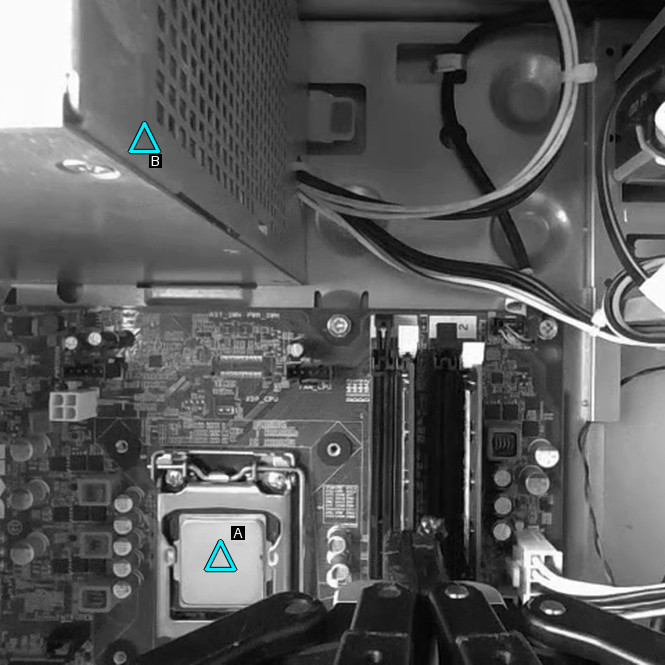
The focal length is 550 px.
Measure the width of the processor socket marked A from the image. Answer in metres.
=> 0.030
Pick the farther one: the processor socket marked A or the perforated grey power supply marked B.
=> processor socket
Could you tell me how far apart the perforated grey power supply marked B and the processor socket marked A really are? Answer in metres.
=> 0.157
